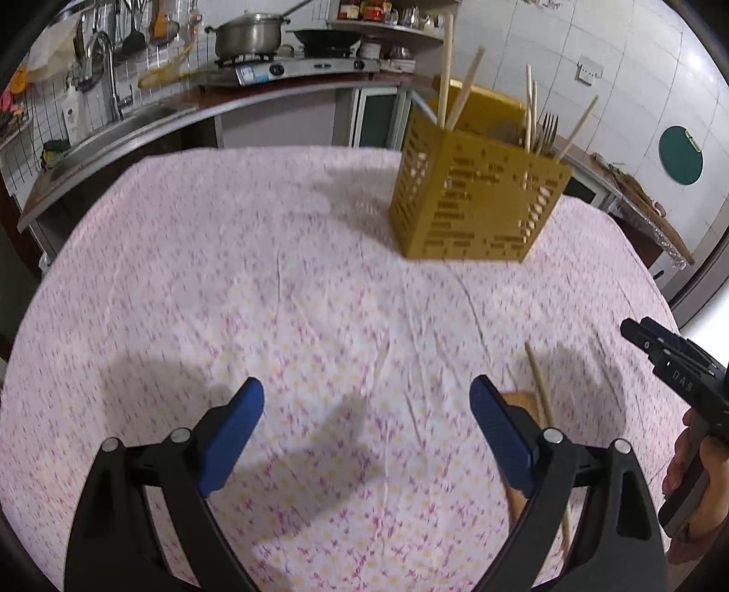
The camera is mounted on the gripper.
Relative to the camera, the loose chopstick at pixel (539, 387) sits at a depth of 19.5 cm.
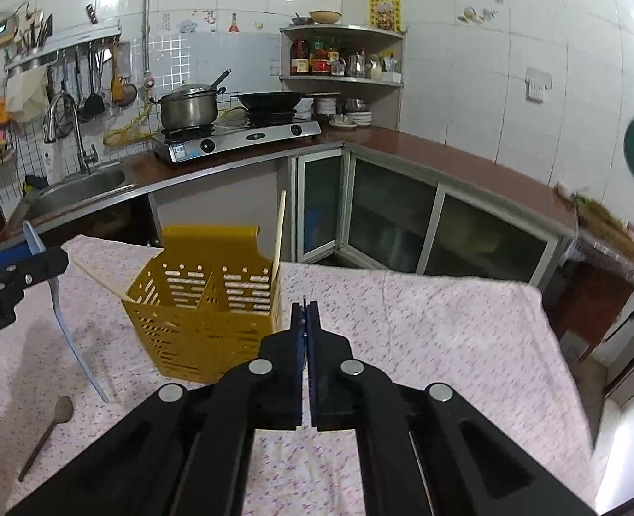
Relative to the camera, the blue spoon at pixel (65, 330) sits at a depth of 15.8 cm.
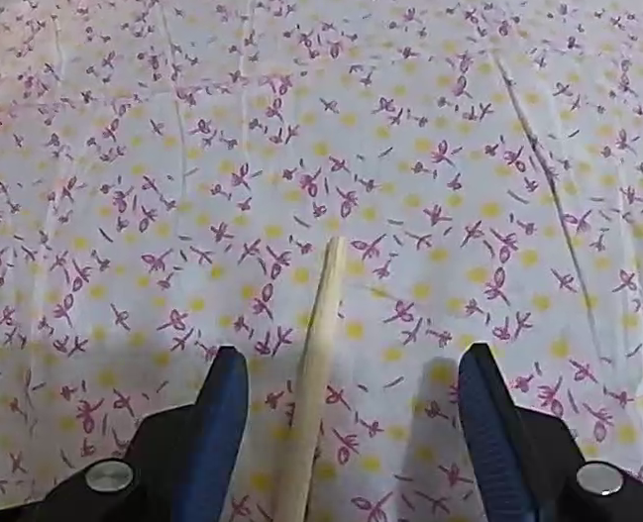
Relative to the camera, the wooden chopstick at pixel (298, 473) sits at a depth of 12.5 cm.
